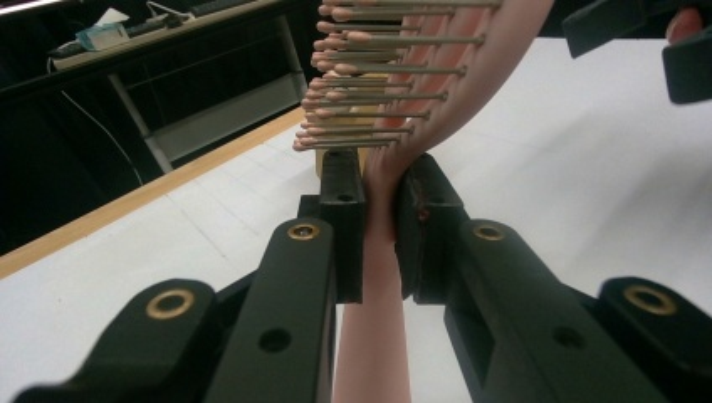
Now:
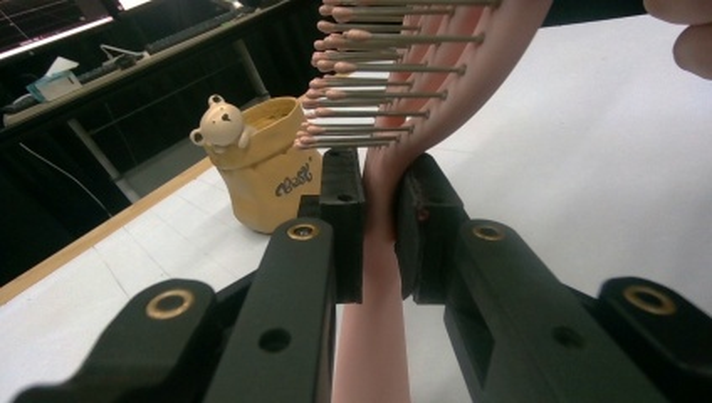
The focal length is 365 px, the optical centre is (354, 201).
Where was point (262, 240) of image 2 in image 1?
hidden
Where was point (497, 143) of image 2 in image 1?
[580, 144]
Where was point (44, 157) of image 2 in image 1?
[80, 105]
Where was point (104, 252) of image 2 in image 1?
[180, 200]
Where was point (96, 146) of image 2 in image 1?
[130, 102]
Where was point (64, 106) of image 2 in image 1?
[113, 58]
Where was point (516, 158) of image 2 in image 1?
[601, 160]
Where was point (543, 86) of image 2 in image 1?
[623, 95]
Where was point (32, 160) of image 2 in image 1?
[69, 107]
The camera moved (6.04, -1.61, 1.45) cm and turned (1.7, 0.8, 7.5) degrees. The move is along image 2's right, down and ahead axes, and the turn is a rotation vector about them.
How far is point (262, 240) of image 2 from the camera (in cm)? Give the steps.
Same point in image 1: hidden, so can't triangulate
Depth by eye ≈ 27.7 cm
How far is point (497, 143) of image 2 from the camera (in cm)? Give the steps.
Same point in image 1: (580, 144)
Lens distortion: small
With the camera's turn undone = (580, 144) rotated by (-1.7, -0.8, -7.5) degrees = (563, 127)
Parallax in x = 563 - 497 = 66 px
Pixels from centre = 563 - 354 = 209 px
Depth = (focal length · move right - pixels from centre · move ahead) / parallax = (365 · 6.04 - 209 · 1.45) / 66 = (2204.6 - 303.05) / 66 = 1901.55 / 66 = 28.8 cm
